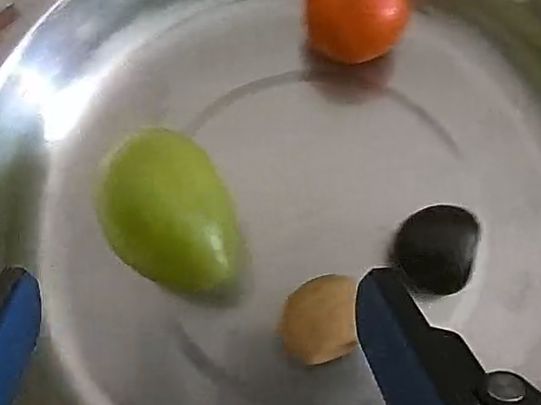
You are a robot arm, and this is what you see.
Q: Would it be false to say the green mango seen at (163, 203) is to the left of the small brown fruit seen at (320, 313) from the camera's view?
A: no
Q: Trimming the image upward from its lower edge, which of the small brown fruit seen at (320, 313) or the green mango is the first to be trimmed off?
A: the small brown fruit
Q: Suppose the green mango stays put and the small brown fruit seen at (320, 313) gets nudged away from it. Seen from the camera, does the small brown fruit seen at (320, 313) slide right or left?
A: right
